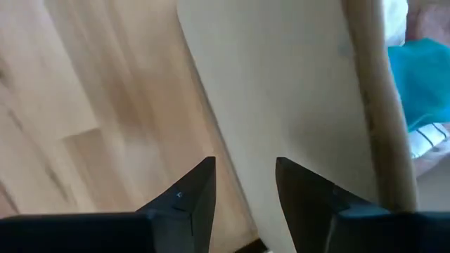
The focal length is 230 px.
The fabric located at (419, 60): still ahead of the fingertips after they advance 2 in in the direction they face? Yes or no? Yes
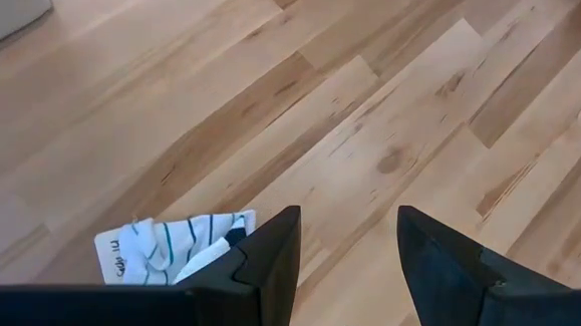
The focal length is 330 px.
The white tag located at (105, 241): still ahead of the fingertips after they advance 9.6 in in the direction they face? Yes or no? No
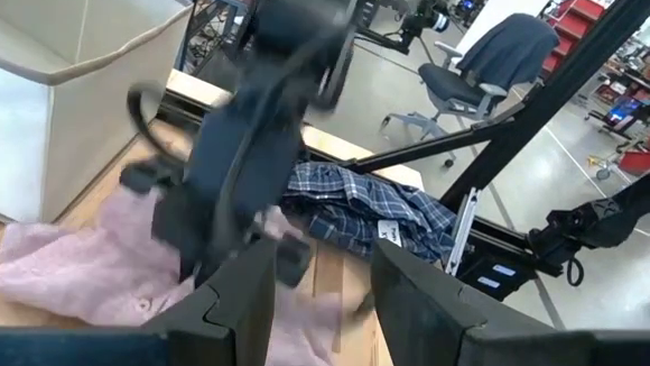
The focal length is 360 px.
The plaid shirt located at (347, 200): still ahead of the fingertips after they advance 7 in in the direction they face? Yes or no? Yes
